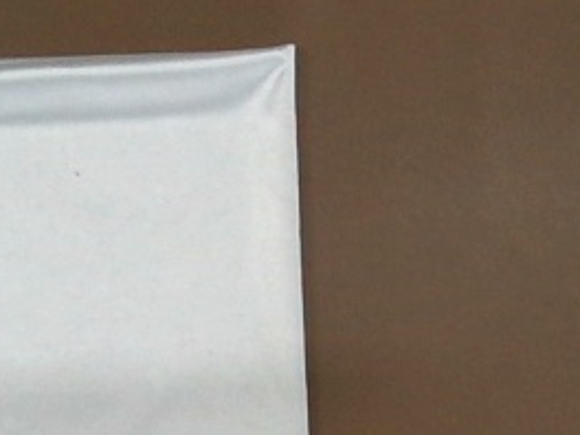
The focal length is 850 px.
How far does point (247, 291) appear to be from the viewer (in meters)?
0.576

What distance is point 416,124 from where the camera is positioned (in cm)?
56.9

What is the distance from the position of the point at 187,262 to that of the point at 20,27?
0.634 feet

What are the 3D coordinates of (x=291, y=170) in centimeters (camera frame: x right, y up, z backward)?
(0.2, 3.0, -57.8)

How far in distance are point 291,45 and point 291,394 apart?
0.233 m

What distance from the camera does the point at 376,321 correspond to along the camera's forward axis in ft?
1.848

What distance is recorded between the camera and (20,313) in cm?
60.0

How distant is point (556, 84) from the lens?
55.8 centimetres

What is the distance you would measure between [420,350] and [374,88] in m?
0.176

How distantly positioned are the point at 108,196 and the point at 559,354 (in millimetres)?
320

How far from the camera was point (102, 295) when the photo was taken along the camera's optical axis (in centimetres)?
59.2

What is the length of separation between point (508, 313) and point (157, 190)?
249 millimetres

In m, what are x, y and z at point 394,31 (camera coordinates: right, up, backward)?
(0.071, 0.122, -0.576)

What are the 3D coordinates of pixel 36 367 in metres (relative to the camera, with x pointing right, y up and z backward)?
(-0.171, -0.103, -0.595)

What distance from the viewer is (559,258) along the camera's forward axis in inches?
21.61

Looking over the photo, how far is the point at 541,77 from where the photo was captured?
1.837ft

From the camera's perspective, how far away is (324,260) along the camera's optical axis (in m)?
0.572

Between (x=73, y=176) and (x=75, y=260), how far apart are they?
5.6 cm
